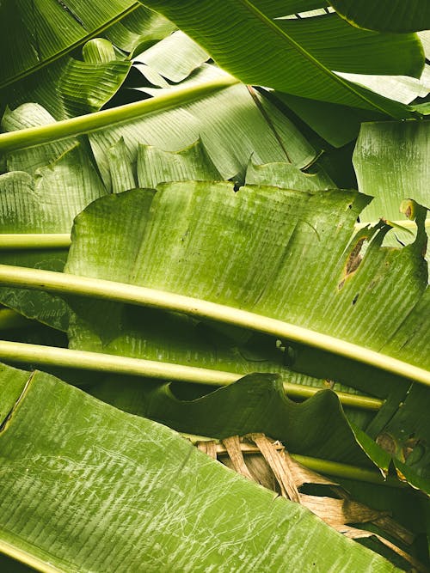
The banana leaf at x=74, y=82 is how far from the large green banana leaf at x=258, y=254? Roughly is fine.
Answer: Approx. 2 ft.
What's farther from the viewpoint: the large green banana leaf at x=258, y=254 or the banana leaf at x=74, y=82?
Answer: The banana leaf.
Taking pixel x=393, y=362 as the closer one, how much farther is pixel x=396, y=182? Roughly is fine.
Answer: Approx. 1 ft.
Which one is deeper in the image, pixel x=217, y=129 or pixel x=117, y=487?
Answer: Pixel x=217, y=129.
